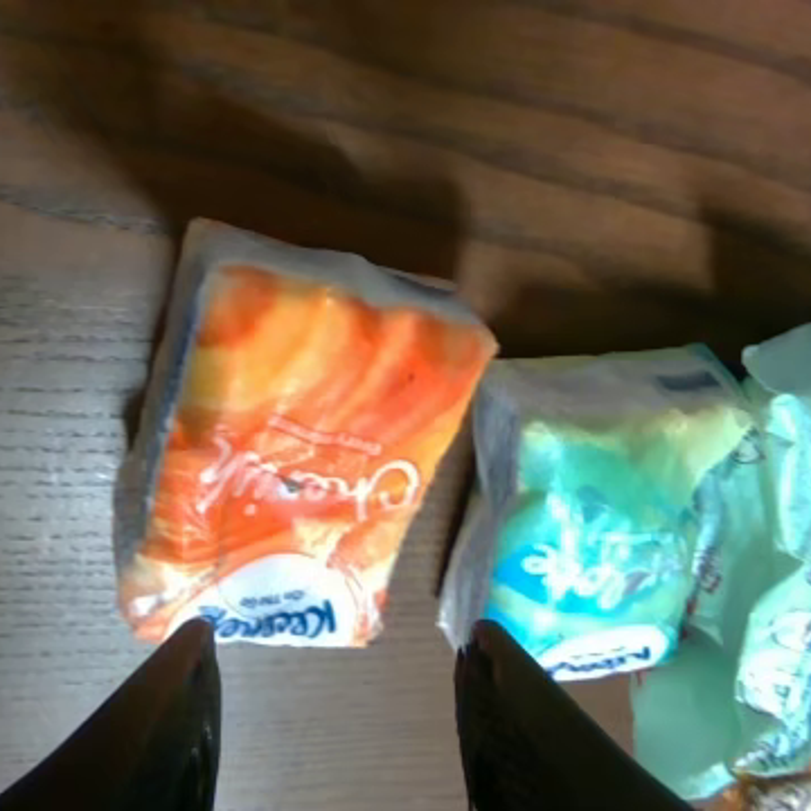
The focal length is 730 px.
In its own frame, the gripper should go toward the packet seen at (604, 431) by 4.8 cm right and 1.2 cm up.
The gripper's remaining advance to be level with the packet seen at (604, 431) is 4.2 cm.
